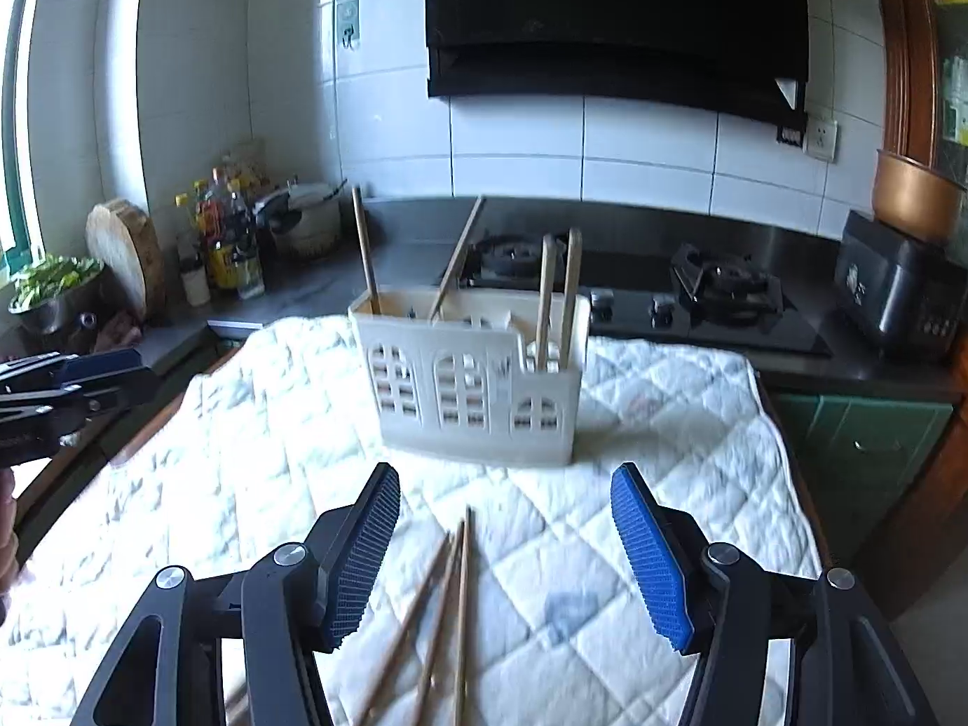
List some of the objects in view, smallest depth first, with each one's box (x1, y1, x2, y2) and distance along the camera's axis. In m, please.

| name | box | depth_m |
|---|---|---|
| white plastic utensil holder | [348, 288, 589, 466] | 0.347 |
| black gas stove | [461, 236, 830, 356] | 0.747 |

